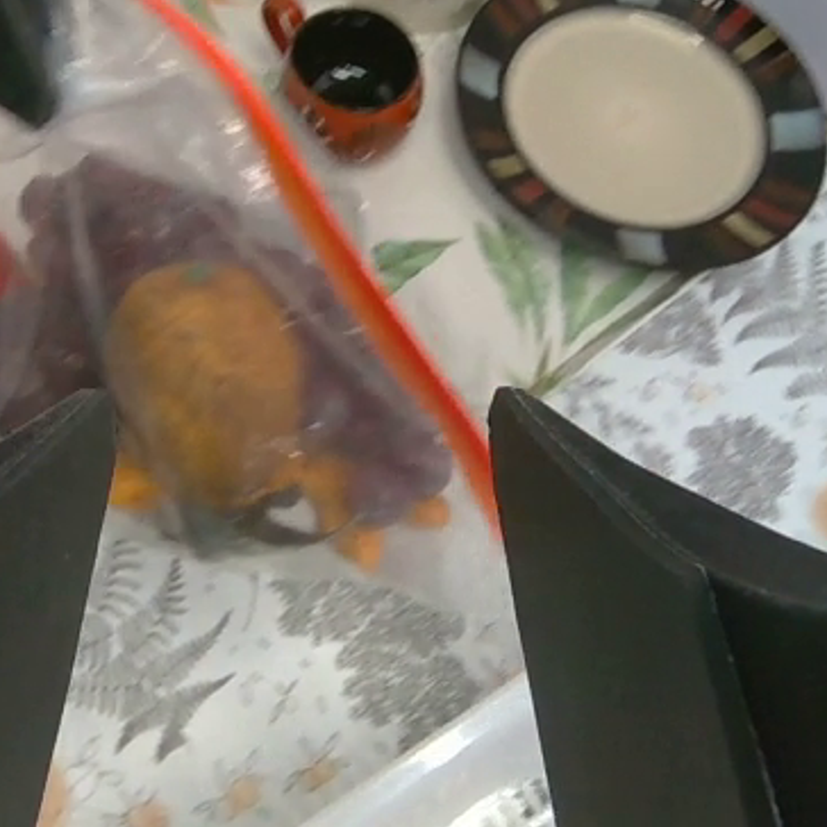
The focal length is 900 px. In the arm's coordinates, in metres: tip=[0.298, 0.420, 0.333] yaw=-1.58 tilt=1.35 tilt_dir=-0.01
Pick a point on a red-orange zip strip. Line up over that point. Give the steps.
Red-orange zip strip: at (289, 180)
Where the gripper would land: (289, 633)
Offset right in the image ≈ -0.003 m
Offset up in the image ≈ 0.062 m
Image right, in the arm's axes = (cos(yaw), sin(yaw)) = (cos(-1.58), sin(-1.58)) = (-0.009, -1.000)
Image up, in the arm's axes = (-sin(yaw), cos(yaw)) = (1.000, -0.009)
Move = offset right × image right + offset up × image up = -0.003 × (-0.009, -1.000) + 0.062 × (1.000, -0.009) = (0.062, 0.002) m
Goal = tip + move = (0.298, 0.420) + (0.062, 0.002) = (0.360, 0.422) m
Distance to move = √(0.062² + 0.002²) = 0.062 m
Lined up before the move (within 0.02 m)? 0.062 ≥ 0.02, so no
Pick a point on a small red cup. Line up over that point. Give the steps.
Small red cup: at (353, 82)
Where the gripper would land: (289, 633)
Offset right in the image ≈ 0.032 m
Offset up in the image ≈ 0.300 m
Image right, in the arm's axes = (cos(yaw), sin(yaw)) = (cos(-1.58), sin(-1.58)) = (-0.009, -1.000)
Image up, in the arm's axes = (-sin(yaw), cos(yaw)) = (1.000, -0.009)
Move = offset right × image right + offset up × image up = 0.032 × (-0.009, -1.000) + 0.300 × (1.000, -0.009) = (0.300, -0.035) m
Goal = tip + move = (0.298, 0.420) + (0.300, -0.035) = (0.598, 0.385) m
Distance to move = √(0.300² + (-0.035)²) = 0.302 m
Lined up before the move (within 0.02 m)? 0.302 ≥ 0.02, so no
